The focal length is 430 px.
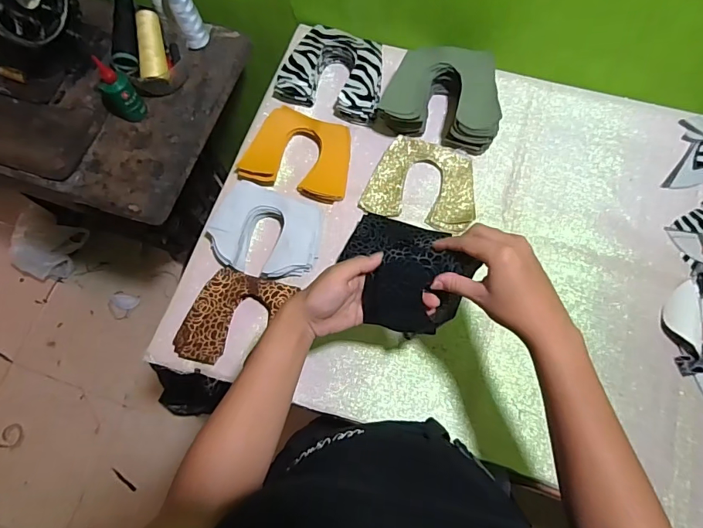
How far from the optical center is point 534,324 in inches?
14.57

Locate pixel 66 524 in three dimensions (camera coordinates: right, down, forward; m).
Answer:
(-0.831, 0.760, 1.256)

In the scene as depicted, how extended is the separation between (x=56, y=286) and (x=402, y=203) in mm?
1332

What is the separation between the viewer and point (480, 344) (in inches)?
23.10

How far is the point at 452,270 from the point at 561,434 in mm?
166

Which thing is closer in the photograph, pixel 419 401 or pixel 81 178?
pixel 419 401

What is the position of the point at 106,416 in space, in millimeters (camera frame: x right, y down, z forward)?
(-752, 469, 1328)

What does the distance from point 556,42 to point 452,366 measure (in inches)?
19.39

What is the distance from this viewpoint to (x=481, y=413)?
22.21 inches

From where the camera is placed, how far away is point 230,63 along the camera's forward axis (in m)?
0.788

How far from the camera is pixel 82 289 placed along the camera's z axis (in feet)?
4.688

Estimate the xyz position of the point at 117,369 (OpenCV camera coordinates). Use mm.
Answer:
(-739, 334, 1362)

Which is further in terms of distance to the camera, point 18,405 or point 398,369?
point 18,405

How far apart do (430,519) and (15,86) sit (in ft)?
3.023

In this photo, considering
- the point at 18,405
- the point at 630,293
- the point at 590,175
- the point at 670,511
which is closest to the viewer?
the point at 670,511

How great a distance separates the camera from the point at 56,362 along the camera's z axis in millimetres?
1371

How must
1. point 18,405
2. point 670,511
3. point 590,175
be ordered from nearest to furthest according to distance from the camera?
point 670,511, point 590,175, point 18,405

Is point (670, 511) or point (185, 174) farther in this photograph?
point (185, 174)

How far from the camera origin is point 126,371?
4.481 ft

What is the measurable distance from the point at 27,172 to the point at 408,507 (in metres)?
0.754

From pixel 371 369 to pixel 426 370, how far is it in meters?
0.074

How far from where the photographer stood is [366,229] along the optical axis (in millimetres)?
620

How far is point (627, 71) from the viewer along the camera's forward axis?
633 millimetres
